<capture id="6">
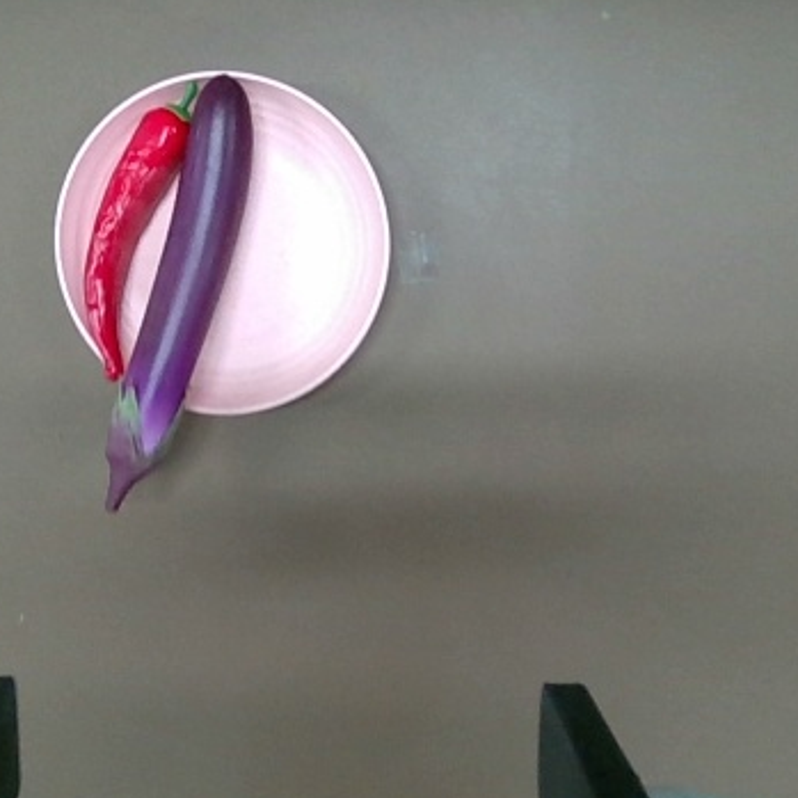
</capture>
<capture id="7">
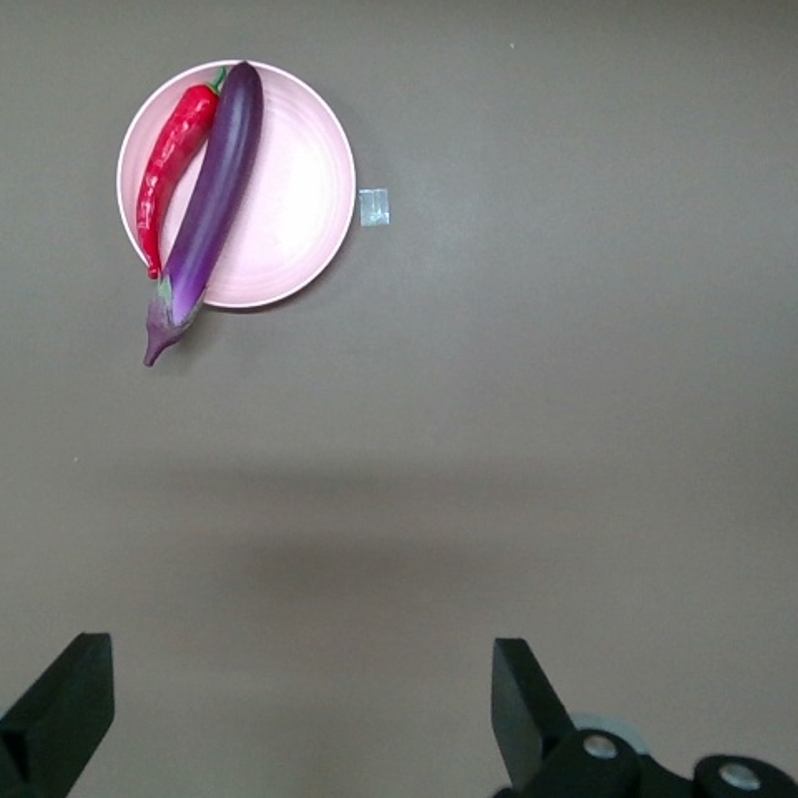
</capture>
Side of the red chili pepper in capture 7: left.
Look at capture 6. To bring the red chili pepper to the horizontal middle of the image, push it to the right.
